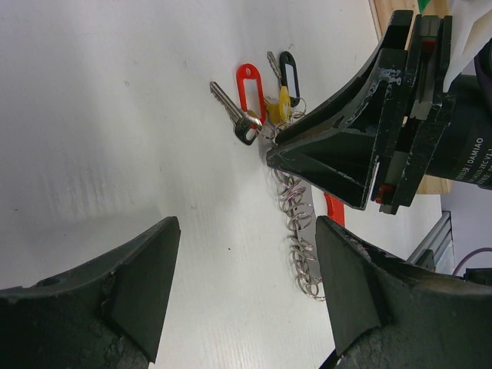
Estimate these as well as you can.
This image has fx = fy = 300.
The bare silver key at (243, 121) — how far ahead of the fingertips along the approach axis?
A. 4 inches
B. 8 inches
A.
